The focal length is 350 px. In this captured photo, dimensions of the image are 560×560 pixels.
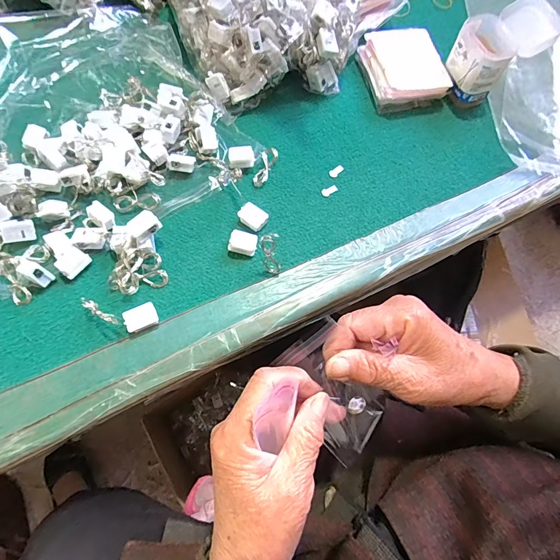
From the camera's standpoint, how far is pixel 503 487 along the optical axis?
0.21 meters

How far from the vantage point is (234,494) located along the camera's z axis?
19.2cm

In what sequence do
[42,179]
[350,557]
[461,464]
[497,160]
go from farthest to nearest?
[497,160] → [42,179] → [461,464] → [350,557]

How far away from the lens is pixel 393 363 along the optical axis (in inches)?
8.89

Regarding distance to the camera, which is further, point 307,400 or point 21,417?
point 21,417

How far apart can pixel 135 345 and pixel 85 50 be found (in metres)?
0.38

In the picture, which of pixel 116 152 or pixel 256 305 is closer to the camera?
pixel 256 305

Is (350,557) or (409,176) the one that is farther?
(409,176)

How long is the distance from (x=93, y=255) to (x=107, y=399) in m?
0.14

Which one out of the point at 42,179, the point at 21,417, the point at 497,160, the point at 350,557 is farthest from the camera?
the point at 497,160

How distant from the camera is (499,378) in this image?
0.23m

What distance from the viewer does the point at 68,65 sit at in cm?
42.0

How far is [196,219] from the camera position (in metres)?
0.36

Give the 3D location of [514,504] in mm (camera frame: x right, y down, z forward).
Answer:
(134, 128, 197)

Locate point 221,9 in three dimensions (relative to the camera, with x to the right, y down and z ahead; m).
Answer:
(-0.063, -0.292, 0.373)

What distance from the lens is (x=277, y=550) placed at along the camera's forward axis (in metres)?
0.18

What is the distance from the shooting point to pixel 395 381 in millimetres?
223

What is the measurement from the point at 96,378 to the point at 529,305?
3.572 ft

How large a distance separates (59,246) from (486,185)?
45.5cm

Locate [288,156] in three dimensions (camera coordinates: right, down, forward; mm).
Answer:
(10, -142, 398)

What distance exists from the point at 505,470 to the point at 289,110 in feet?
1.35

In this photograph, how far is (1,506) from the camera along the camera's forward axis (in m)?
0.70

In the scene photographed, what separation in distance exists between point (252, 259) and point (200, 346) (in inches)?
3.91
